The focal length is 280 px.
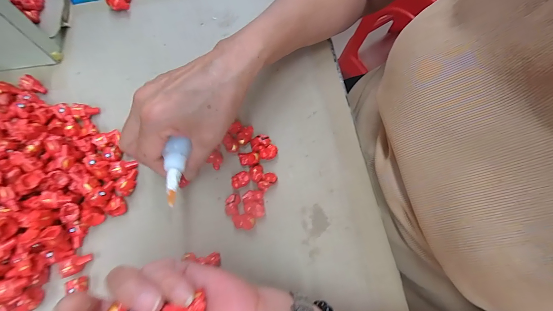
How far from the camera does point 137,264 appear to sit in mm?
251

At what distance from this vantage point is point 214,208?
0.267 meters

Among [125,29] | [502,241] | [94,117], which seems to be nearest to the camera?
[502,241]

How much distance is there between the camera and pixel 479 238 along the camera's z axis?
0.186m

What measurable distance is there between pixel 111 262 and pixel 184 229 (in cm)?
7.2

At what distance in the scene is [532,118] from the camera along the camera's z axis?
0.171 meters

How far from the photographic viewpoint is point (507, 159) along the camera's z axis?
18.1 cm

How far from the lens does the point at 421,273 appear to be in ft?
0.950

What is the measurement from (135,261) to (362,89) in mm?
344

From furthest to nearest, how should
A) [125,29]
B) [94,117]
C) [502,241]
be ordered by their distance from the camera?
[125,29]
[94,117]
[502,241]

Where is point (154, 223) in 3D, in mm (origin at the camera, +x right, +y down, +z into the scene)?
(-118, 65, 262)

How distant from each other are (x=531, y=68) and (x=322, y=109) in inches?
6.68

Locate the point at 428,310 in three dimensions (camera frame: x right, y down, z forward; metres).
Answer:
(0.169, 0.172, 0.314)

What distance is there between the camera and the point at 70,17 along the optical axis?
0.333 metres

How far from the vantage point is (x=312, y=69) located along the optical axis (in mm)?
323

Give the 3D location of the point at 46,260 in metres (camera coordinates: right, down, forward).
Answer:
(-0.204, 0.093, 0.239)

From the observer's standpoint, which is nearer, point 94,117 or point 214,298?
point 214,298

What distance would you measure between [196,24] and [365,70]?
80.8 cm

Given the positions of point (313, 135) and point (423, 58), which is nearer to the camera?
point (423, 58)

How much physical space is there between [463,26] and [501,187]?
0.385 ft

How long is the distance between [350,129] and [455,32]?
0.405ft

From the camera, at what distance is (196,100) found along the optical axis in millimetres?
209

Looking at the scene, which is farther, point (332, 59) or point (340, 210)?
point (332, 59)
